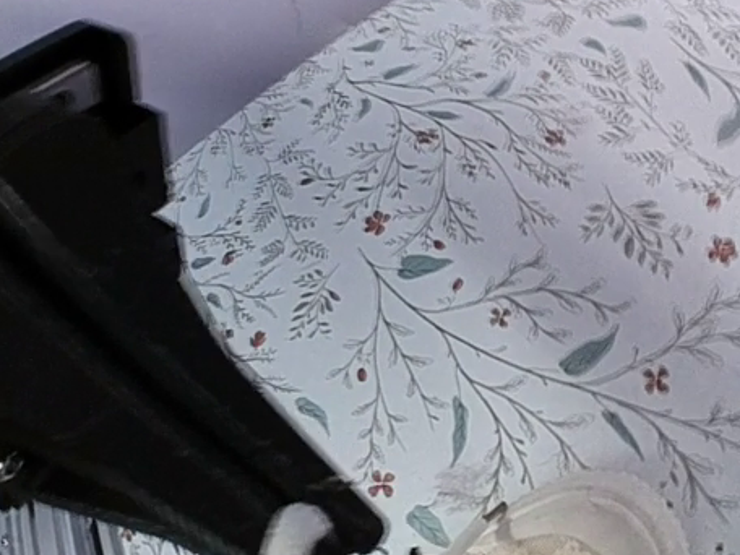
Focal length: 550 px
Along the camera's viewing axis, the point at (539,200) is 30.8 centimeters out.
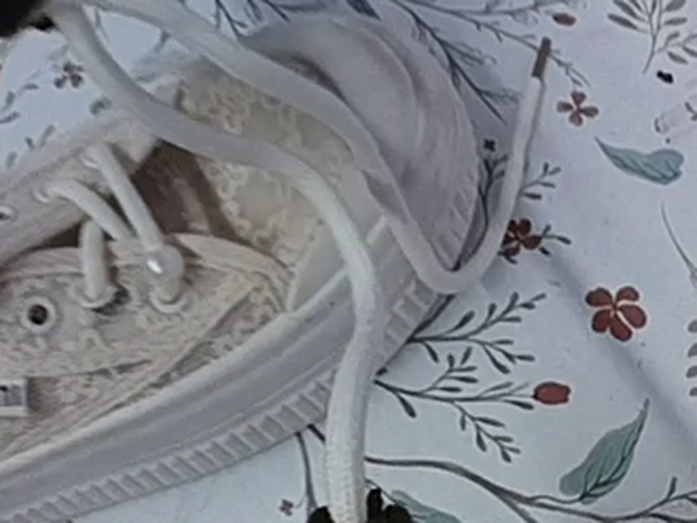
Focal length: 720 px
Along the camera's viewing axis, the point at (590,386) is 18.3 centimeters out.
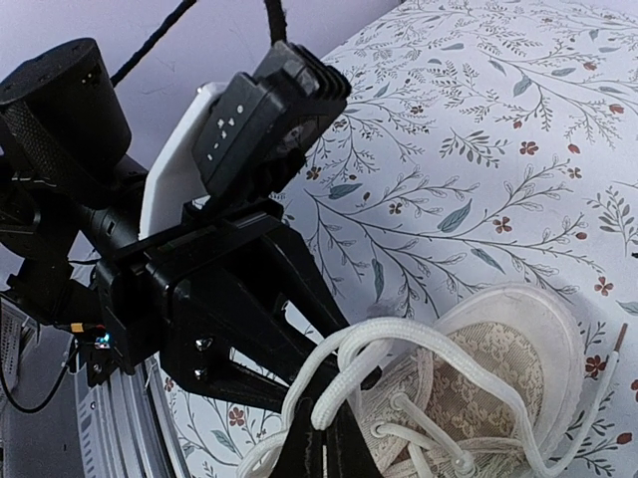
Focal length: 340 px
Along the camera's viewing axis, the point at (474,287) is 20.2 centimeters out.
